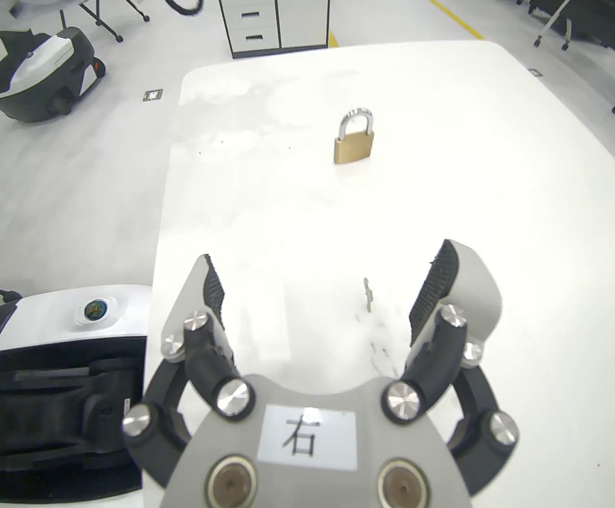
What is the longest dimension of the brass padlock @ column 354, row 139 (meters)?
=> 0.059
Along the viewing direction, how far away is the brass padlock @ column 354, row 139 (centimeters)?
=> 25.0
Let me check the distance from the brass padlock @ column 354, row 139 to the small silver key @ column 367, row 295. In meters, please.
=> 0.166
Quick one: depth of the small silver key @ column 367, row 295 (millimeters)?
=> 201
